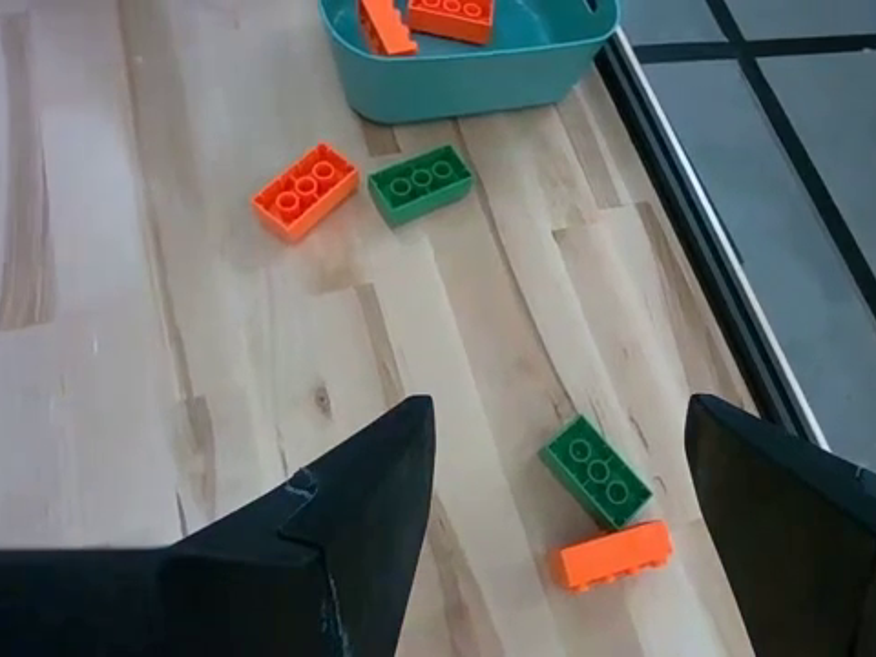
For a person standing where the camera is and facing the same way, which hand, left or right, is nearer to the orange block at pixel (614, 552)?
Right

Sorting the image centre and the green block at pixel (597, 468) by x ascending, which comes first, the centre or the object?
The centre

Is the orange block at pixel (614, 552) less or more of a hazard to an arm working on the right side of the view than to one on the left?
More

